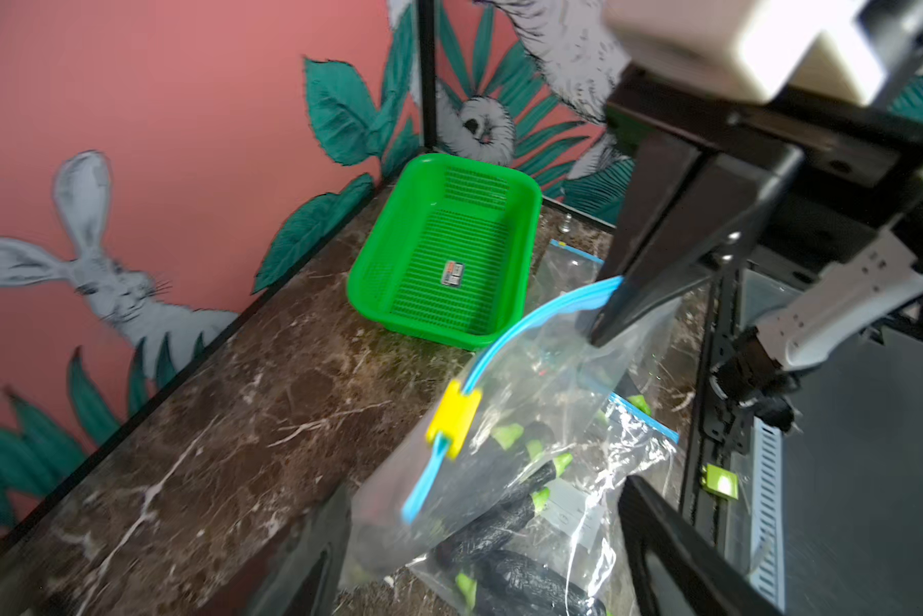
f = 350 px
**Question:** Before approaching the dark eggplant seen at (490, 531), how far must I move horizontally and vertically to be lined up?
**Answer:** Move 0.4 in right and 14.0 in down to align with the dark eggplant seen at (490, 531).

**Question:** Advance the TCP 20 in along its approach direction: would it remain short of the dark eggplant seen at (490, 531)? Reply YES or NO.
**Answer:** NO.

